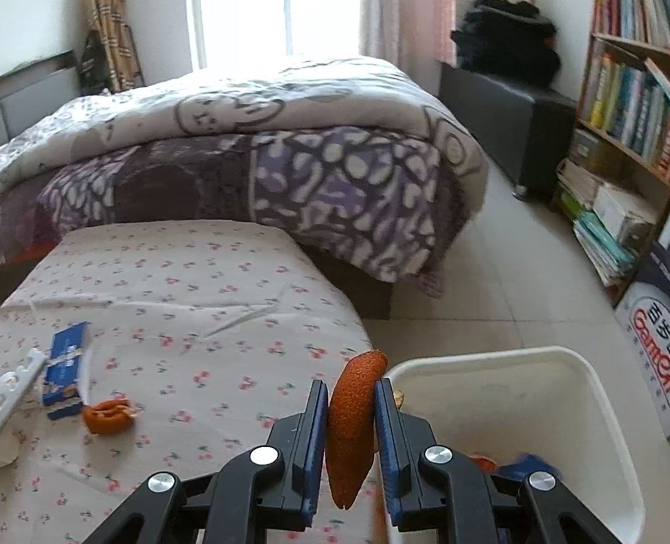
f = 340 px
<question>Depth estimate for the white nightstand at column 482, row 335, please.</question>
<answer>No white nightstand in this image</answer>
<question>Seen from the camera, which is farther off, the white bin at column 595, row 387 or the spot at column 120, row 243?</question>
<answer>The spot at column 120, row 243</answer>
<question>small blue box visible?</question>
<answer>Yes</answer>
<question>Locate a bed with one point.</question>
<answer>column 226, row 165</answer>
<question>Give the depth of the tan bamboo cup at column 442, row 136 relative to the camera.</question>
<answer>No tan bamboo cup in this image</answer>
